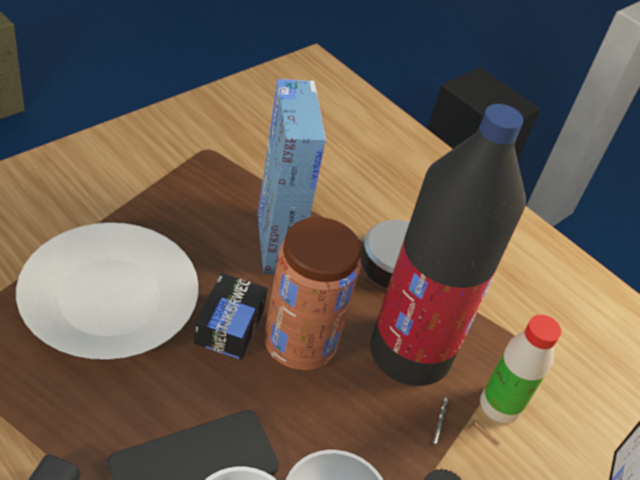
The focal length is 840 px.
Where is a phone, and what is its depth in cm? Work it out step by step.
Position in the image: (198, 451)
Edge pixels: (117, 451), (269, 442)
Size in pixels = √((269 − 117)² + (451 − 442)²) = 152 px
Physical size ≈ 13.5 cm
Distance = focal length × physical size ÷ size in pixels = 840 × 13.5 ÷ 152 = 74.6 cm
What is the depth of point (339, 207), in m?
1.006
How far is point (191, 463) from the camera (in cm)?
73.8
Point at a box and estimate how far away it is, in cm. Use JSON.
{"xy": [289, 165], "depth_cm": 79.9}
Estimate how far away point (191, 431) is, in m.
0.760
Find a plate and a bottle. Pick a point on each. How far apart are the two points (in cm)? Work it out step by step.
Plate: at (107, 290), depth ≈ 86.0 cm
Bottle: at (451, 252), depth ≈ 70.3 cm
Gap in the image plane ≈ 33.2 cm
Depth gap = 86.0 − 70.3 = 15.7 cm
Straight-line distance = √(gap in the image plane² + depth gap²) = √(33.2² + 15.7²) = 36.7 cm
